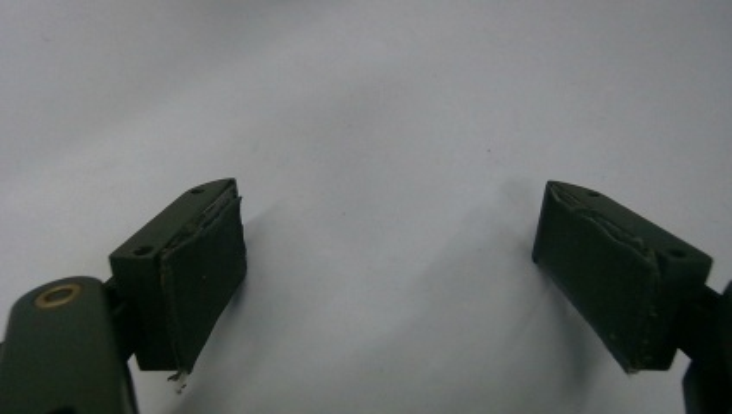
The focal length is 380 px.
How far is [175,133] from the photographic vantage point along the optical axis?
12.0 cm

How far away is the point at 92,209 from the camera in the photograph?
0.355ft

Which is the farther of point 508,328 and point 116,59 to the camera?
point 116,59

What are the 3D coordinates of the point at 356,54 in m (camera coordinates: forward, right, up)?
(0.136, -0.004, 0.056)

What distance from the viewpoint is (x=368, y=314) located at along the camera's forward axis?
9.7 centimetres

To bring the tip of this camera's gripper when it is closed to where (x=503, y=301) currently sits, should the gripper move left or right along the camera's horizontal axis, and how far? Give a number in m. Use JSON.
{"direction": "right", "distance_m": 0.031}

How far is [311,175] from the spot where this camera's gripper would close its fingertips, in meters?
0.023

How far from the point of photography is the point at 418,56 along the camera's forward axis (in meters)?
0.136

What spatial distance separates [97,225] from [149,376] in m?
0.048

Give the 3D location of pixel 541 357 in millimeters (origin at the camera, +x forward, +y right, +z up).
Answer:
(93, 44, -37)

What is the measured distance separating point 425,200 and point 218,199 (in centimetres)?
5.8

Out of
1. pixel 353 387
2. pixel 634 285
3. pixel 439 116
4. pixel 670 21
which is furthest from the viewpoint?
pixel 670 21

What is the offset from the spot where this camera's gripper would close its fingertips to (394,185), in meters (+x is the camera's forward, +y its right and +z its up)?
(0.005, 0.004, 0.002)

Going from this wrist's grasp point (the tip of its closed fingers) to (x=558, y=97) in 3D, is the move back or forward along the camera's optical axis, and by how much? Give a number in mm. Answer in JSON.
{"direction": "forward", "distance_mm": 22}

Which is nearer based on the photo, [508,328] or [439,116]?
[508,328]

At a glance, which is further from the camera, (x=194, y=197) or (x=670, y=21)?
(x=670, y=21)

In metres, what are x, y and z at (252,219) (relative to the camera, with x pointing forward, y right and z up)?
(0.108, -0.032, -0.004)

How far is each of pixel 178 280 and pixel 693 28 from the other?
0.198 meters

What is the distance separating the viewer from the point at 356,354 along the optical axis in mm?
92

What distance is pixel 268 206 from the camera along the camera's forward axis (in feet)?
0.359

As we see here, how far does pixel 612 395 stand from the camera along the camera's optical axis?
3.50 inches

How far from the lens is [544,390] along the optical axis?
8.9cm

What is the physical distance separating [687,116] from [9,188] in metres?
0.218

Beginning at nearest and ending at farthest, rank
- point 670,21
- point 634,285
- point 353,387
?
point 634,285 → point 353,387 → point 670,21

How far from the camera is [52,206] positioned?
0.108 metres

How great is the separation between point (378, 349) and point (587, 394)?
5.1cm

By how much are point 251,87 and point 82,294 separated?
89mm
